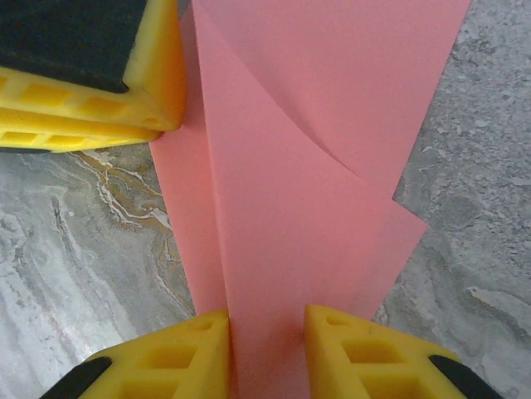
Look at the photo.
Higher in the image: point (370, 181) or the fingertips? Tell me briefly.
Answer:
In the image, point (370, 181) appears higher than the fingertips.
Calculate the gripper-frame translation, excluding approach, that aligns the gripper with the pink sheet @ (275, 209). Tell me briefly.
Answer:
I'd say 2 millimetres to the right and 22 millimetres up.
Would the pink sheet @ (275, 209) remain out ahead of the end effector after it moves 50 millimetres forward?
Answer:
no
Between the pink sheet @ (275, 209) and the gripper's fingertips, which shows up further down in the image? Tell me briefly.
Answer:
In the image, the gripper's fingertips appear further down.
